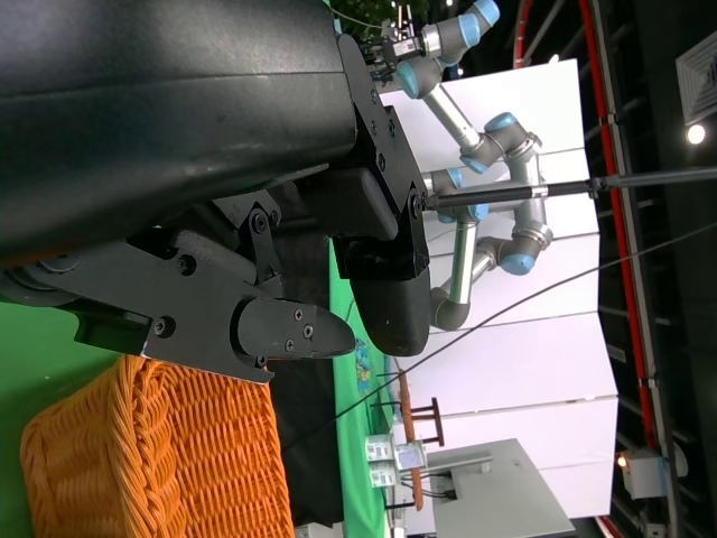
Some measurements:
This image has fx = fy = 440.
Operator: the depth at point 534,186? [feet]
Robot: About 2.7ft
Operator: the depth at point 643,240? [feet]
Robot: About 13.8ft
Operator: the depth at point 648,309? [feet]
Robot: About 12.3ft
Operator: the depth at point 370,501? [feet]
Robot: About 2.9ft
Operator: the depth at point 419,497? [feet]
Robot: About 3.3ft
